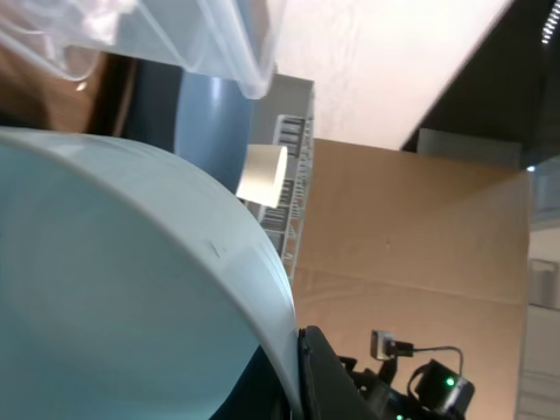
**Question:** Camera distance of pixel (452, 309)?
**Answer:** ~110.9 cm

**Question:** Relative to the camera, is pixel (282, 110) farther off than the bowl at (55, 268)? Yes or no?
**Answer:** yes

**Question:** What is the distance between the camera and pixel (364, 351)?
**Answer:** ~110.2 cm

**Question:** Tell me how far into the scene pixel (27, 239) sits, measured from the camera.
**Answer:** ~12.6 cm

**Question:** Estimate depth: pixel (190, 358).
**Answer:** ~14.3 cm

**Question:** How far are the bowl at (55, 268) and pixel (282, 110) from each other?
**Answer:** ~48.0 cm

